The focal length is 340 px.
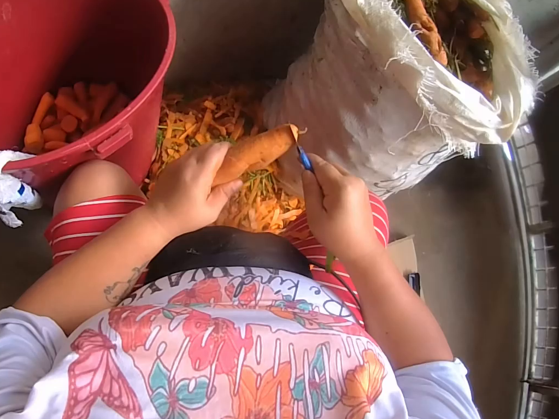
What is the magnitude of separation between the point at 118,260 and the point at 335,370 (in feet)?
0.841

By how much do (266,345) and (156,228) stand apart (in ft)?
0.654

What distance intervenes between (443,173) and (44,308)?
4.574 ft

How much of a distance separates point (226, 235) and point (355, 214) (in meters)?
0.163

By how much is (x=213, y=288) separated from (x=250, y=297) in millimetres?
41

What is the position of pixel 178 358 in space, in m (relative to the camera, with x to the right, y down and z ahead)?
(-0.073, 0.113, 0.227)

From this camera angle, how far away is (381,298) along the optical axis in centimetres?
37.3

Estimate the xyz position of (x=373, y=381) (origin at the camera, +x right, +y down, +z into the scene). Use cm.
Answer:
(8.5, 13.9, 24.8)

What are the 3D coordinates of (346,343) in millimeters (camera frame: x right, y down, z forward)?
(61, 110, 265)

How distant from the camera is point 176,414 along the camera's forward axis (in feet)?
0.641

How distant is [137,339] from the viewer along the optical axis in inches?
8.98

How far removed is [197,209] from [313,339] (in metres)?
0.203

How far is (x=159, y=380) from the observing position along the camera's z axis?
0.210m

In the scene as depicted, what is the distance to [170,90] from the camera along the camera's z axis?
94.9 cm

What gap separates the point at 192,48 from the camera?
86.1 centimetres

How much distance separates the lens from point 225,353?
0.789ft

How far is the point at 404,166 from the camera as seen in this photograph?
692 millimetres

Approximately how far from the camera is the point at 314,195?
0.382 m
